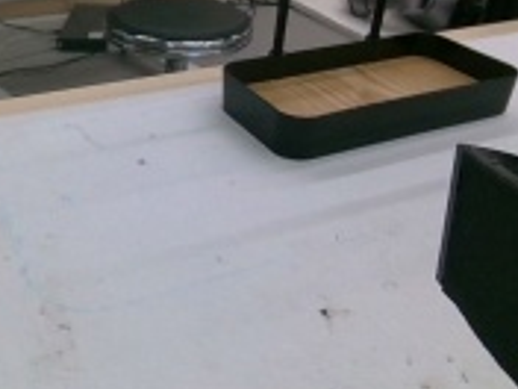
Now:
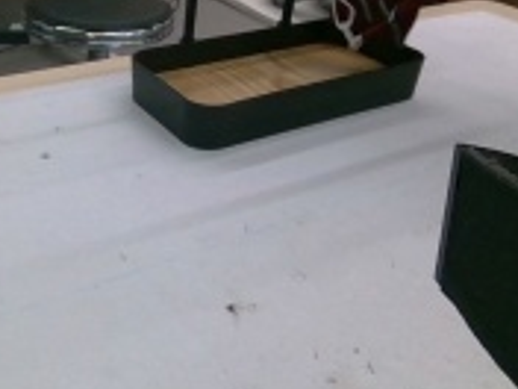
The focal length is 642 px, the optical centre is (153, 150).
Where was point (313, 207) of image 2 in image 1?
[404, 219]
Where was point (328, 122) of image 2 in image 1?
[417, 135]
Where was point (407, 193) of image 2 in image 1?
hidden
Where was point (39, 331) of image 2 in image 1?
[143, 324]
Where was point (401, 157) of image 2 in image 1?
hidden
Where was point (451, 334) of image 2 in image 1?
out of view
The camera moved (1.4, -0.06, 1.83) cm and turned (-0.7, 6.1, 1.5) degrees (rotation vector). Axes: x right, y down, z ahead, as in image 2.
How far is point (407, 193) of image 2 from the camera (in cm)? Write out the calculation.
Same point in image 1: hidden, so can't triangulate
Depth by eye ≈ 36.0 cm
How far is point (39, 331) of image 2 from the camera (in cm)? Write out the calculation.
Same point in image 1: (143, 324)
Lens distortion: small
Corrected for the turn = (143, 324) rotated by (0.7, -6.1, -1.5) degrees = (79, 318)
Shift in x = 79 - 39 = 40 px
Pixels from centre = 79 - 153 = -74 px
Depth = (focal length × move right - pixels from centre × move ahead) / shift = (642 × 1.4 - (-74) × 1.83) / 40 = (898.8 - (-135.42)) / 40 = 1034.22 / 40 = 25.9 cm
